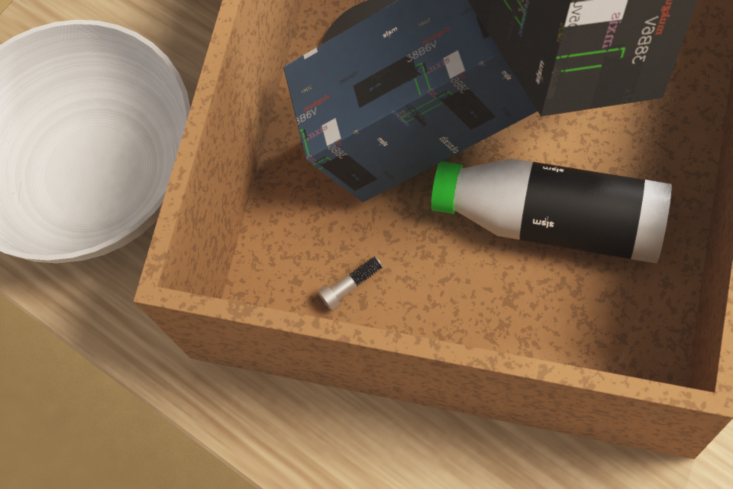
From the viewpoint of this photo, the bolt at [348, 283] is 70.8 cm away.
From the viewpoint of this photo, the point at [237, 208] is 72.7 cm away.
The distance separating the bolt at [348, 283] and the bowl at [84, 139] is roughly 20.6 cm.
